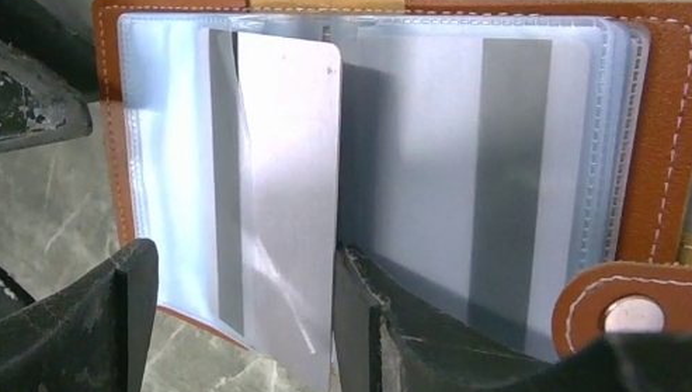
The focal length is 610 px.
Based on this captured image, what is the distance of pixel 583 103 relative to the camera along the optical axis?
0.375 feet

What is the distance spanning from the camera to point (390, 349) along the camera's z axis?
0.083m

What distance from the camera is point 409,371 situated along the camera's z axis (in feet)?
0.235

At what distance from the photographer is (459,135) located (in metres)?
0.127

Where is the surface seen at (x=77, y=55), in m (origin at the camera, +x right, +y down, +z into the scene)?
(-0.086, -0.045, 0.184)

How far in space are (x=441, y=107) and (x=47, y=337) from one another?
0.086 metres

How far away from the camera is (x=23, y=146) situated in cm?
16.3

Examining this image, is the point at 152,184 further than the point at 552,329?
Yes

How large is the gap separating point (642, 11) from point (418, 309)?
0.065 metres

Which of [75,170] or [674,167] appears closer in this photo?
[674,167]

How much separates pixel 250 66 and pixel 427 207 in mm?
53

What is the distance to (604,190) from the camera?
0.117m

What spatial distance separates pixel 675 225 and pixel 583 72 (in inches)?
1.26

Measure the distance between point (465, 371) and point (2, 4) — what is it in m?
0.178

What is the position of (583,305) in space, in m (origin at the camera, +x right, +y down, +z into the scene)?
(0.045, 0.021, 0.123)

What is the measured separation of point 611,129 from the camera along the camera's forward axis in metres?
0.114

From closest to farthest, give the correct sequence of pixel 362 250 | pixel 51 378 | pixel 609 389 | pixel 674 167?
pixel 609 389, pixel 51 378, pixel 674 167, pixel 362 250

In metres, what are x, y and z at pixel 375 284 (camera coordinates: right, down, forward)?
(0.005, 0.016, 0.112)

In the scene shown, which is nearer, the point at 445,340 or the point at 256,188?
the point at 445,340

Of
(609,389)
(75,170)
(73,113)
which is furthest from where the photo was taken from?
(75,170)

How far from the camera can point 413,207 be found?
0.448ft

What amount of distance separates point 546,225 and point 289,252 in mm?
61

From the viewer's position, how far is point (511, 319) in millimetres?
133
